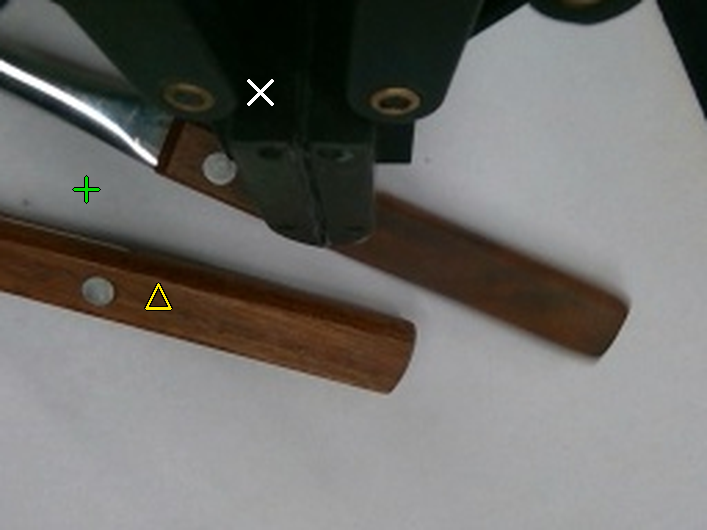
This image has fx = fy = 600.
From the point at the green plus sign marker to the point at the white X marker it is 2.4 inches.
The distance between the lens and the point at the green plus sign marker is 4.6 inches.
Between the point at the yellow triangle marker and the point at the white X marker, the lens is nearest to the point at the white X marker.
